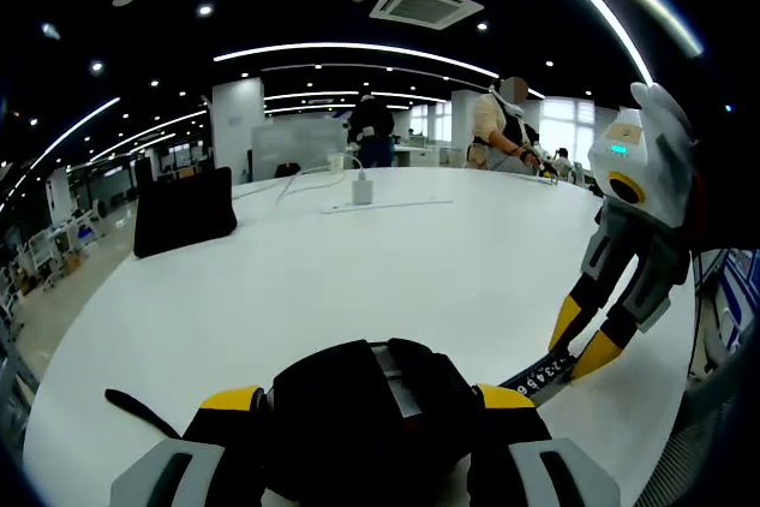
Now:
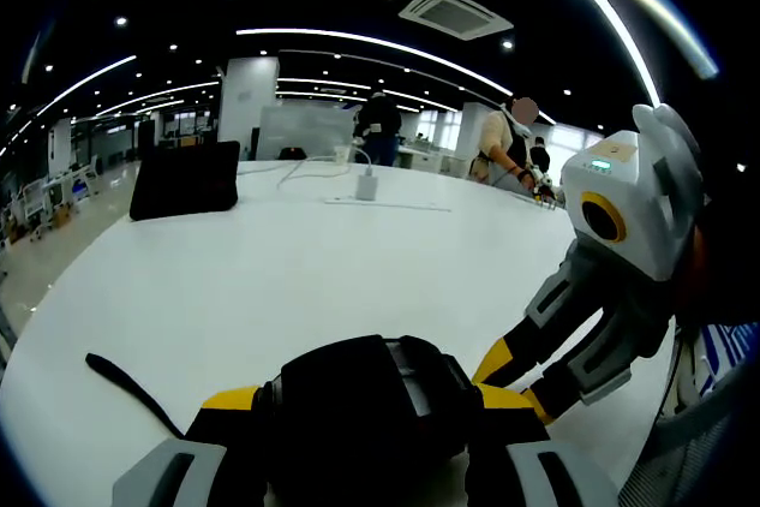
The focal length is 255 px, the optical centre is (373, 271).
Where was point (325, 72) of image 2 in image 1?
[310, 84]
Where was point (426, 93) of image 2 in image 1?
[413, 88]
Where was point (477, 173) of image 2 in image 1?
[474, 160]
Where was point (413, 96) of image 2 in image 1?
[401, 94]
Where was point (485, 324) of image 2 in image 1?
[498, 312]
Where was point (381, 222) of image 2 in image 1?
[382, 224]
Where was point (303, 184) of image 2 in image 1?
[301, 198]
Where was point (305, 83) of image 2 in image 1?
[292, 98]
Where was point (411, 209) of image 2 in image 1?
[411, 206]
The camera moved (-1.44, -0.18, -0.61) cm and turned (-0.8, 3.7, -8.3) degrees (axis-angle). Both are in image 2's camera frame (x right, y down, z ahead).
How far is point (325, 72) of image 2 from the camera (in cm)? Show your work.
Match in image 1: (310, 84)
Lens distortion: too large to triangulate
Depth by eye ≈ 454.2 cm
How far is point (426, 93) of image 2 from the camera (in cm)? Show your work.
Match in image 1: (413, 88)
Lens distortion: too large to triangulate
Depth by eye ≈ 508.8 cm
